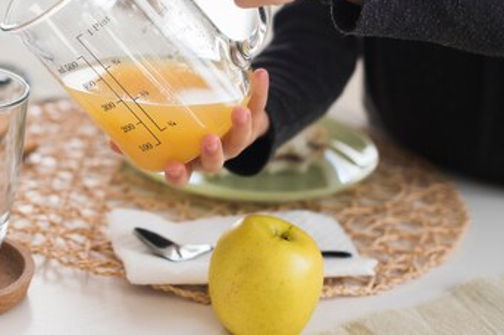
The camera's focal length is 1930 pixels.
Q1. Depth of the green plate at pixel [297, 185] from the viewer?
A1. Somewhere near 1.50 m.

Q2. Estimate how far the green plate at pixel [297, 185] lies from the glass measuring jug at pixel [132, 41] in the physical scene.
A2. My estimate is 0.34 m.

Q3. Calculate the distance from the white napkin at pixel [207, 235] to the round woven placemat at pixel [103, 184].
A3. Straight line: 0.15 m.

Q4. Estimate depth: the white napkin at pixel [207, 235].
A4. Depth: 1.37 m.

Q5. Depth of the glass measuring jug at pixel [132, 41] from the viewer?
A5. Close to 1.21 m.

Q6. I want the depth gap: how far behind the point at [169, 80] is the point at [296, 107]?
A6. Something like 0.28 m.

